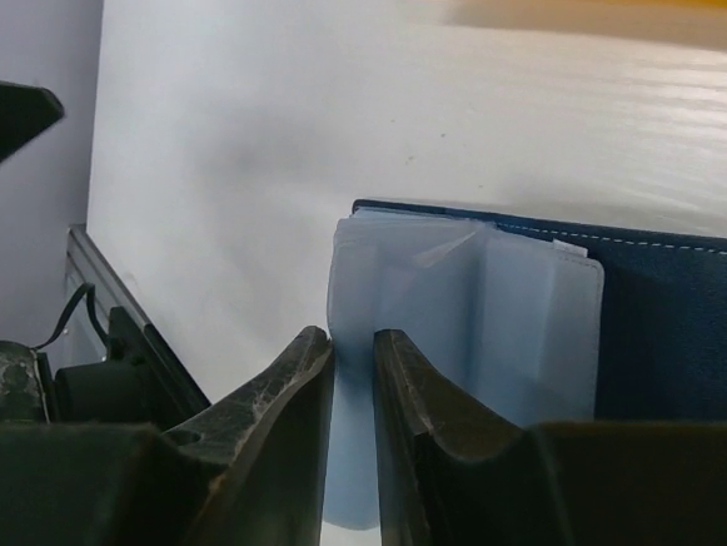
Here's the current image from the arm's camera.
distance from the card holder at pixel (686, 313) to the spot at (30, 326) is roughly 701mm
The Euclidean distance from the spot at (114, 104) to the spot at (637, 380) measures 498mm.
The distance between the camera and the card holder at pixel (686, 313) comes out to 131mm.
